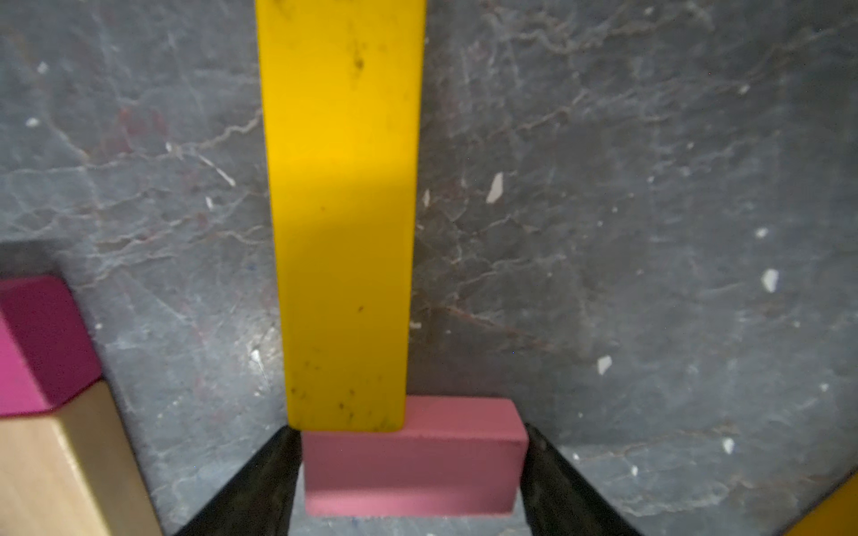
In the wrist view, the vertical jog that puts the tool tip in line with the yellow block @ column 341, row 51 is 96 mm up.
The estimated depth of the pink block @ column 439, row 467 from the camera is 82 mm.
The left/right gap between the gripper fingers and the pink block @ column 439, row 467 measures 6 mm right.
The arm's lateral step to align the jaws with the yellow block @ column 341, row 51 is 14 mm left.
